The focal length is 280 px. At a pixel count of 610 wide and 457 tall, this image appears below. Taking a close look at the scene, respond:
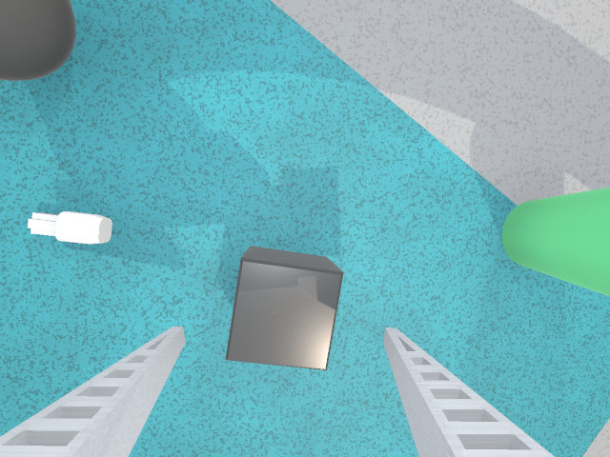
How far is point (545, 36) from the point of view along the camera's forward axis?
189 mm

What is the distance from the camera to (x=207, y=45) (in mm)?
167

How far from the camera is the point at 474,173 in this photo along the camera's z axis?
0.620 ft

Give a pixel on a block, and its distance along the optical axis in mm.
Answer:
(284, 308), 131 mm

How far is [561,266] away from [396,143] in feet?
0.378

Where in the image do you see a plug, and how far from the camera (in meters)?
(72, 227), 0.152 meters

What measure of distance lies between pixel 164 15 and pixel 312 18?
3.47 inches

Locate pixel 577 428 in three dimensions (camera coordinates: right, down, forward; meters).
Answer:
(0.204, 0.150, 0.208)

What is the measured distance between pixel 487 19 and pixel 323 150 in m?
0.141

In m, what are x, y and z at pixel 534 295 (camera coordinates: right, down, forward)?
(0.164, 0.048, 0.199)

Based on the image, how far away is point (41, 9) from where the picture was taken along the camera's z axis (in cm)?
12.1

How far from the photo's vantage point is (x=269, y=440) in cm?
18.5

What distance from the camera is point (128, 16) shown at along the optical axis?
6.39 inches

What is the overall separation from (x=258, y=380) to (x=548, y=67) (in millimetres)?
288

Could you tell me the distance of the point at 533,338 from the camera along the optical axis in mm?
200

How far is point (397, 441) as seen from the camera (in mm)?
194

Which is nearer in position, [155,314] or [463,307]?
[155,314]
